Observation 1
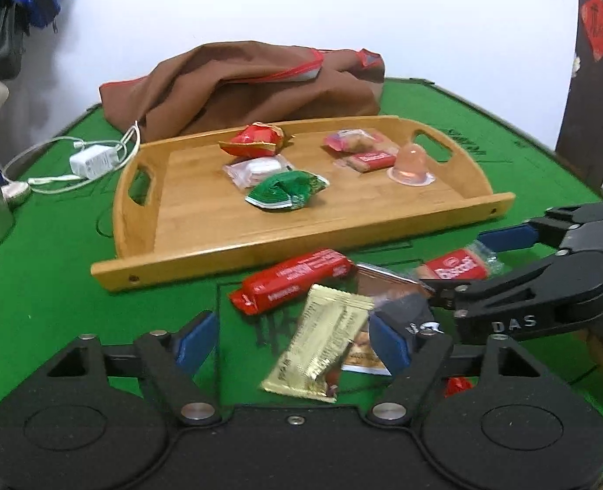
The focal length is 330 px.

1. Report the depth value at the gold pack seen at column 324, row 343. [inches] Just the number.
6.4
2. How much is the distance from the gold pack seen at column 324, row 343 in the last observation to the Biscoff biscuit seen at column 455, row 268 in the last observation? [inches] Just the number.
4.9
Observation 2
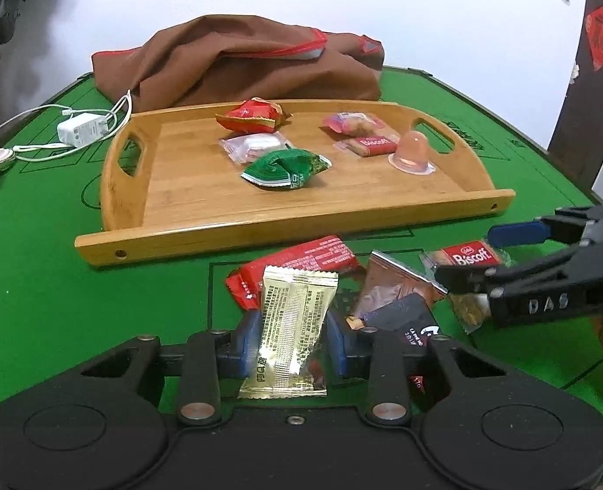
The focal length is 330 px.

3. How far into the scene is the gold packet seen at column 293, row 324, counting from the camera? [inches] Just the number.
5.8
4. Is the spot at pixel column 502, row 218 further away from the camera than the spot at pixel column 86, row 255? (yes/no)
yes
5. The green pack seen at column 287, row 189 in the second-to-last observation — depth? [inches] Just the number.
10.6
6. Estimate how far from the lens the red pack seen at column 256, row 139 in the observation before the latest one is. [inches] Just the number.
13.3
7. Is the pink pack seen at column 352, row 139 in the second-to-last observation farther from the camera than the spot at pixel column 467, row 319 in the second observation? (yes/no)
yes
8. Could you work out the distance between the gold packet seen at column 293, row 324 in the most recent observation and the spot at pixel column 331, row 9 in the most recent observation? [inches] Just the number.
34.1
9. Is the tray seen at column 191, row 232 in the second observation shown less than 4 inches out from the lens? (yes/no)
no
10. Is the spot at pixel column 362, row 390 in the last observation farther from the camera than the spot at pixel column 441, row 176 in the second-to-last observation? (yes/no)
no
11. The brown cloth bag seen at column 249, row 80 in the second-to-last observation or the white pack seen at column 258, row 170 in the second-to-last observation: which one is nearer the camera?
white pack
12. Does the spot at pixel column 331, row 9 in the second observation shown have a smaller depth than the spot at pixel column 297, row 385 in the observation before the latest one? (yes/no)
no
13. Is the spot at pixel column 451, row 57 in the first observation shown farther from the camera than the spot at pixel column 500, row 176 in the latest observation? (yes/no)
yes
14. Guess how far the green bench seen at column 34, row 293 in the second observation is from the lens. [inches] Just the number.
6.8
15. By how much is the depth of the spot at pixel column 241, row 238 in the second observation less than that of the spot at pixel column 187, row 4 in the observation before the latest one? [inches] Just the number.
16.7
